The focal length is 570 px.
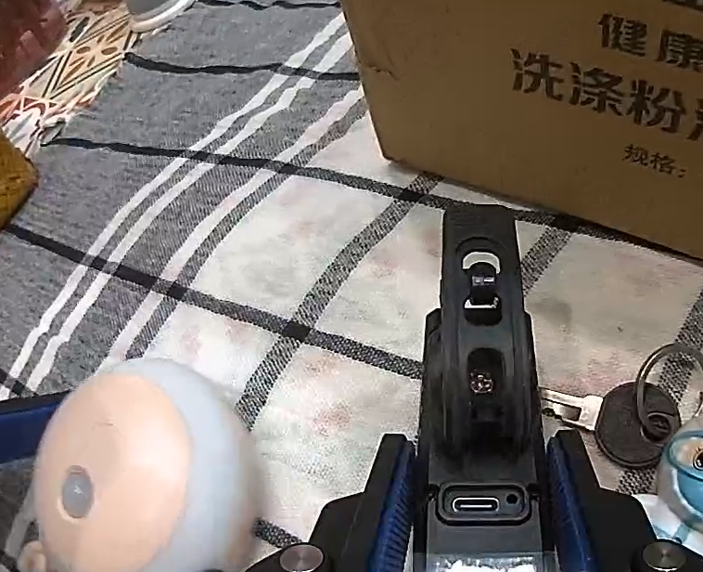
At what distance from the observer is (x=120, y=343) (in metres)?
0.19

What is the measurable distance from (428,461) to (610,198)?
88mm

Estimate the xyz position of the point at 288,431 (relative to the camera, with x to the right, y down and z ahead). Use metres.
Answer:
(-0.018, 0.040, 0.156)

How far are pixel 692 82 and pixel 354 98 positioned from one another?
148mm

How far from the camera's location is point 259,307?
0.597ft

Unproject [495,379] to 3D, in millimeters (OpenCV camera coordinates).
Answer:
(28, 18, 108)

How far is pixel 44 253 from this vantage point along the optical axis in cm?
23.6

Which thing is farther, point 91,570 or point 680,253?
point 680,253

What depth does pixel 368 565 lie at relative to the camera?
0.266 feet

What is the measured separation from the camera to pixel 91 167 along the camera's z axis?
0.852 ft

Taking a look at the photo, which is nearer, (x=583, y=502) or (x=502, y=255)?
(x=583, y=502)

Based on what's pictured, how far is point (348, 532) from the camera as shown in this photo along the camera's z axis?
0.296 feet

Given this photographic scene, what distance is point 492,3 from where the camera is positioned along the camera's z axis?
11.5 centimetres

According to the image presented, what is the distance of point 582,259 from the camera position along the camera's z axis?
15.9cm

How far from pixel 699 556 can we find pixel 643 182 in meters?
0.10

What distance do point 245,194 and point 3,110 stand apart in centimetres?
28.7

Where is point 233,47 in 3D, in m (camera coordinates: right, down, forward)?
(-0.067, -0.124, 0.283)

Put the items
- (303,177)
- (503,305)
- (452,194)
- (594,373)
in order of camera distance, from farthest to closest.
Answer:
1. (303,177)
2. (452,194)
3. (594,373)
4. (503,305)

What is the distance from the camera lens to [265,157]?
22.2 centimetres

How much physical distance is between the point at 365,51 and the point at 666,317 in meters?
0.11

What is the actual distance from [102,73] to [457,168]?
266mm

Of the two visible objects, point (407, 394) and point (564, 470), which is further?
point (407, 394)

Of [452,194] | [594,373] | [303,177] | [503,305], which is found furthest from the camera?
[303,177]
